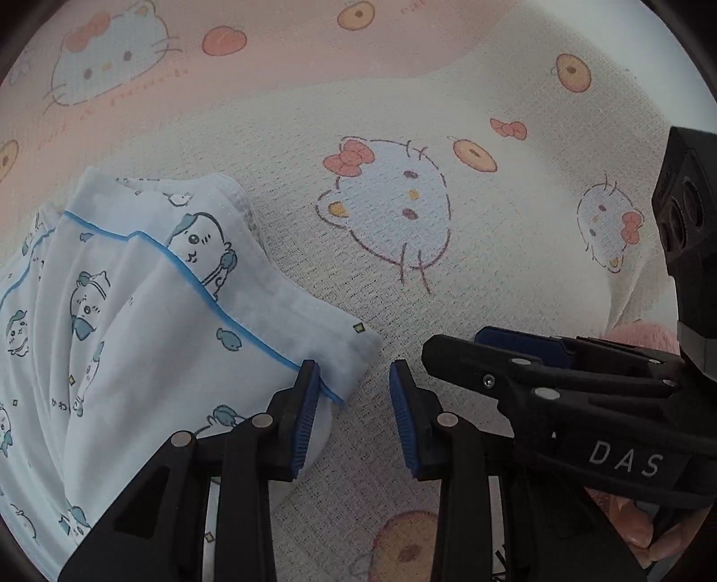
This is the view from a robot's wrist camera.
Question: Quick one: depth of the spot at pixel <133, 313> in millimetres?
Answer: 98 mm

Question: How far into the scene is the spot at pixel <261, 355>, counting from the camera in millimetres?
Answer: 124 mm

Question: Which object lies further away from the lens, the spot at pixel <268, 310> or the spot at pixel <169, 168>?
Answer: the spot at pixel <169, 168>

